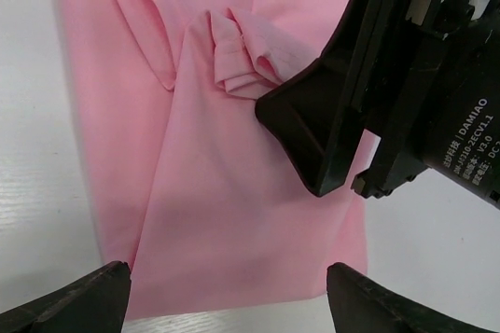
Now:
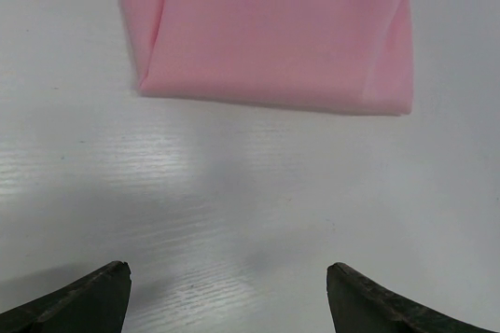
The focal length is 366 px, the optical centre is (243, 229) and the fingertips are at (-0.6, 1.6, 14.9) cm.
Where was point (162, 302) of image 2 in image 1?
out of view
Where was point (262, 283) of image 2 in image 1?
[235, 318]
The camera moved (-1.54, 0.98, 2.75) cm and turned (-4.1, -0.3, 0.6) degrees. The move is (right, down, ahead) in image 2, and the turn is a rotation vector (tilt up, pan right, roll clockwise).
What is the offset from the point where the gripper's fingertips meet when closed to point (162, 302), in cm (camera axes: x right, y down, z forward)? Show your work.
In image 1: out of view, so can't triangulate
Depth ≈ 19.1 cm
Right of the camera = (x − centre x) × depth / focal length = (162 − 243) × 19.1 / 366 = -4.2 cm
Down from the camera = (y − centre y) × depth / focal length = (302 − 229) × 19.1 / 366 = 3.8 cm
From the fingertips = (right, down, depth) − fingertips = (-4.2, 3.8, 19.1) − (-0.6, 1.6, 14.9) = (-3.6, 2.2, 4.2) cm
If I closed now, would that point be between the fingertips? no
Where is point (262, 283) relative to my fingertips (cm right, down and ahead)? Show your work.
In image 1: (235, 318)
Lens distortion: small
Without the rotation = (235, 318) rotated by (4.1, 0.3, -0.6) degrees = (238, 291)
Parallax in x = 238 − 262 = -24 px
Pixels from centre = 238 − 243 = -5 px
Depth = (focal length × move right − pixels from centre × move ahead) / parallax = (366 × (-1.54) − (-5) × 2.75) / (-24) = (-563.64 − (-13.75)) / (-24) = -549.89 / (-24) = 22.9 cm
Right of the camera = (x − centre x) × depth / focal length = (262 − 243) × 22.9 / 366 = 1.2 cm
Down from the camera = (y − centre y) × depth / focal length = (283 − 229) × 22.9 / 366 = 3.4 cm
From the fingertips = (right, down, depth) − fingertips = (1.2, 3.4, 22.9) − (-0.6, 1.6, 14.9) = (1.8, 1.8, 8.0) cm
If I closed now, would that point be between the fingertips? no
